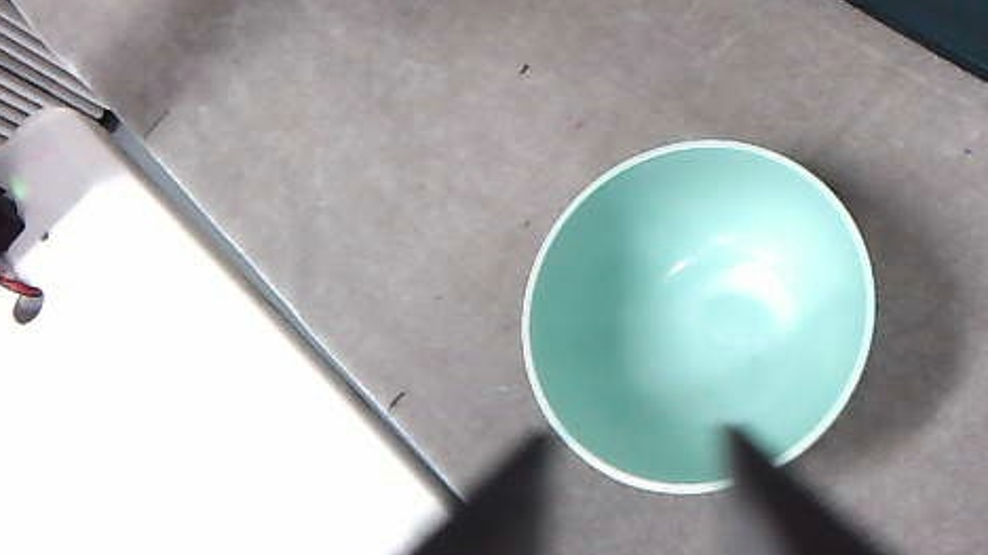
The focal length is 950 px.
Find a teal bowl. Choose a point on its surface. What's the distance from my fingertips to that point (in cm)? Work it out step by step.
Where the fingertips would meet: at (640, 457), depth ≈ 12.3 cm
Teal bowl: at (697, 300), depth ≈ 36.5 cm
Ahead = object depth - fingertip depth = 36.5 - 12.3 = 24.2 cm
Right of the fingertips ≈ 2.4 cm
Down from the fingertips ≈ -0.2 cm
Distance = √(ahead² + right² + down²) = √(24.2² + 2.4² + (-0.2)²) = 24.3 cm
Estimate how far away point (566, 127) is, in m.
0.42
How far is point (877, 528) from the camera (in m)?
0.32
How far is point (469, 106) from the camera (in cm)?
44.1
